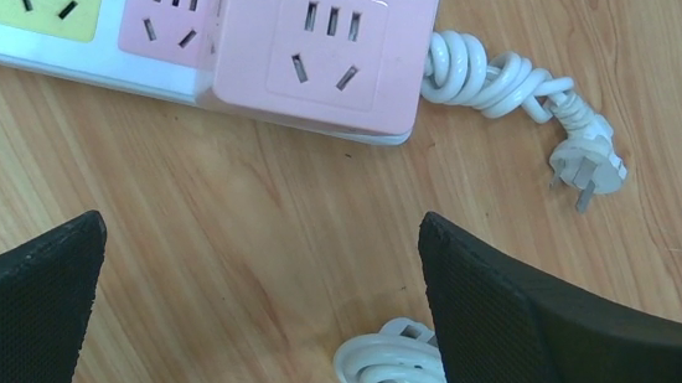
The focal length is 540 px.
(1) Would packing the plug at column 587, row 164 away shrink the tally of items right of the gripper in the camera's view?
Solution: yes
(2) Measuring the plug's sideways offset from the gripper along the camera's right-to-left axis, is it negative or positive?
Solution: negative
